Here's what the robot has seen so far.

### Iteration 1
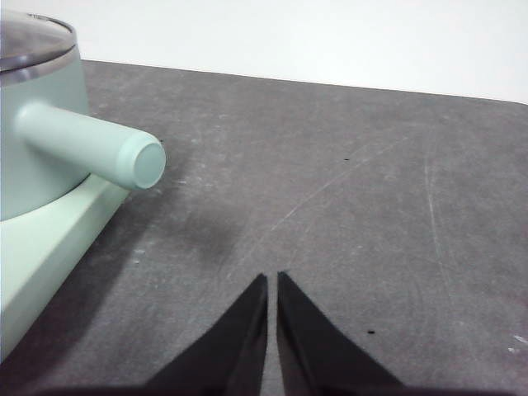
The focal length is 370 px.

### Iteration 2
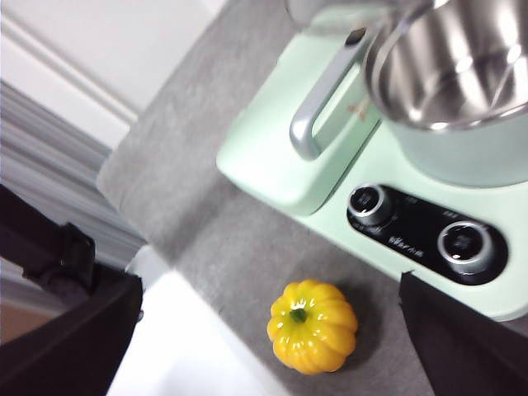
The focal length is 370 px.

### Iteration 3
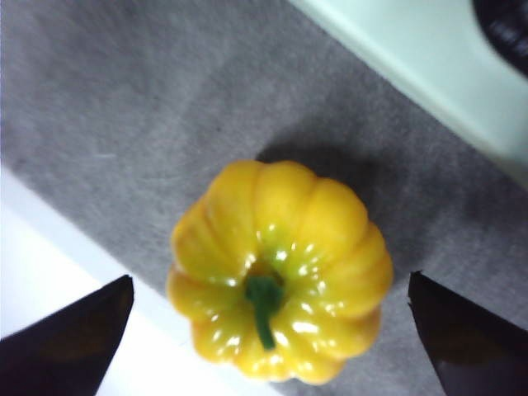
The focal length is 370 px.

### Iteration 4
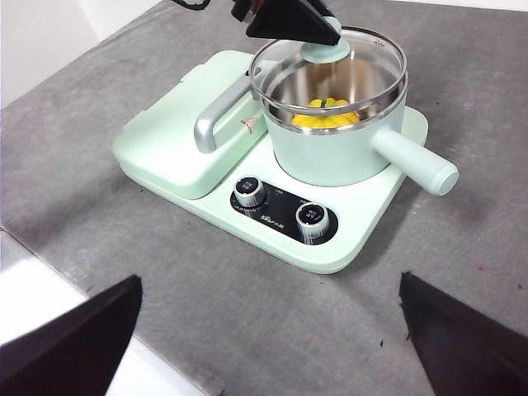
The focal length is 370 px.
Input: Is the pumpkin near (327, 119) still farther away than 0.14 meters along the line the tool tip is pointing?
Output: yep
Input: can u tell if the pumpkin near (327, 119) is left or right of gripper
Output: right
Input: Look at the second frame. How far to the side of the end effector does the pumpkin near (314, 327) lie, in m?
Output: right: 0.036 meters
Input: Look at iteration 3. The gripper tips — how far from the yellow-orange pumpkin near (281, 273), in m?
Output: 0.007 meters
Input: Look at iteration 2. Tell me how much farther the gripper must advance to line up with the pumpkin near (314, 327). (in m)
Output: 0.152 meters
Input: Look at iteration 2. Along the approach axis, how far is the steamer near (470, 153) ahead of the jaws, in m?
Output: 0.139 meters
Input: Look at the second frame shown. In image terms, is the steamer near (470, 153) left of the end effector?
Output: nope
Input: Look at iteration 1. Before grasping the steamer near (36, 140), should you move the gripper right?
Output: nope
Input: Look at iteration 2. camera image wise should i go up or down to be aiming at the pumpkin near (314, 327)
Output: down
